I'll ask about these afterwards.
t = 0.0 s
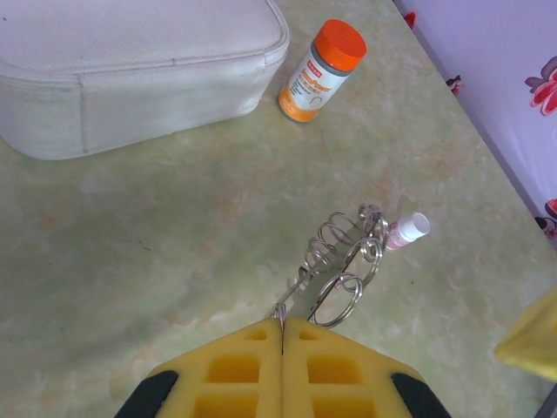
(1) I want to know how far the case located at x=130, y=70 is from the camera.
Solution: 238 mm.
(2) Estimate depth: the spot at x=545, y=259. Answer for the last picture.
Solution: 545 mm.
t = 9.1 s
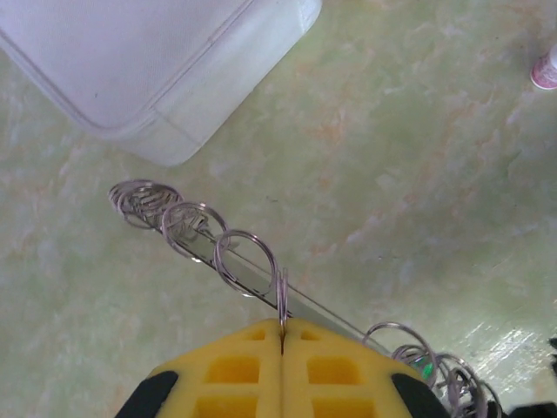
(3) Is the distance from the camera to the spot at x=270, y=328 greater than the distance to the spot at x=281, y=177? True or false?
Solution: False.
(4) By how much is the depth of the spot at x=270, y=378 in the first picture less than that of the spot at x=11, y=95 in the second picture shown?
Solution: 338 mm.
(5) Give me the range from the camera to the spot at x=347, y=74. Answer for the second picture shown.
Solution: 335 mm.
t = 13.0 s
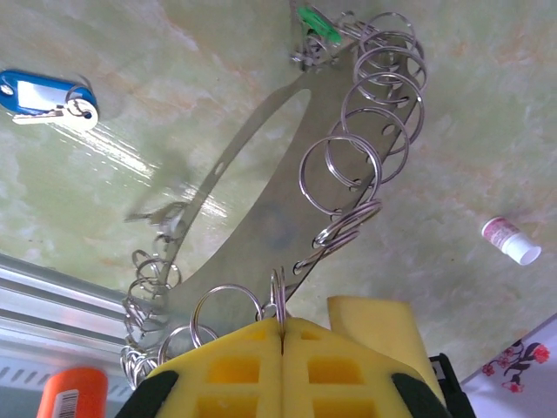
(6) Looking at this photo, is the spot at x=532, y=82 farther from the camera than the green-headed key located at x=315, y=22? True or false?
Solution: True.
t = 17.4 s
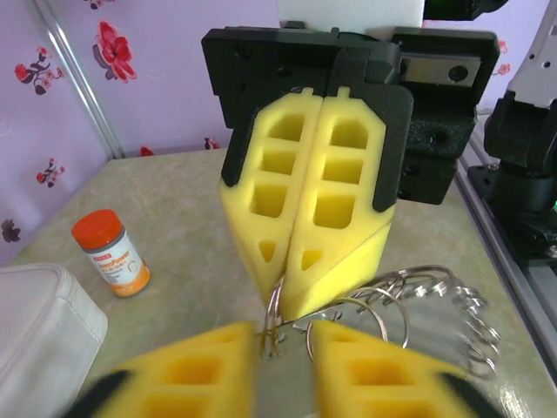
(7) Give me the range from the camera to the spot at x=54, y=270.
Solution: 366 mm.
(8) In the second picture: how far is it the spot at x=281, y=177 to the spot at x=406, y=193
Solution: 117 mm.
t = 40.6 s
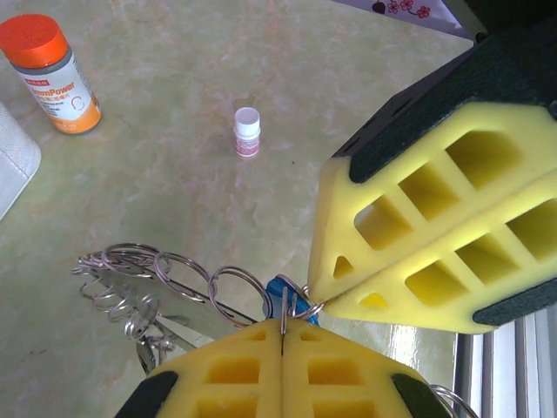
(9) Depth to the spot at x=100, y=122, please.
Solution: 393 mm.
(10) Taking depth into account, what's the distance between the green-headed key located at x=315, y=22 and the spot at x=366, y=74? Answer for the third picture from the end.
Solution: 50 mm.
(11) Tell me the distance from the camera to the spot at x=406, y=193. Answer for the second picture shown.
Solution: 311 mm.
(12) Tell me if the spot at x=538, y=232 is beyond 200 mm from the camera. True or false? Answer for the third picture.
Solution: True.
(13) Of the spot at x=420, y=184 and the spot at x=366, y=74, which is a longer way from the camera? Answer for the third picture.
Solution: The spot at x=420, y=184.
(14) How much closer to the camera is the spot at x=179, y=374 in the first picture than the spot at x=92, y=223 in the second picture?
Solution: 297 mm.
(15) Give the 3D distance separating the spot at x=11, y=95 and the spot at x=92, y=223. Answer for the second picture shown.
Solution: 195 mm.
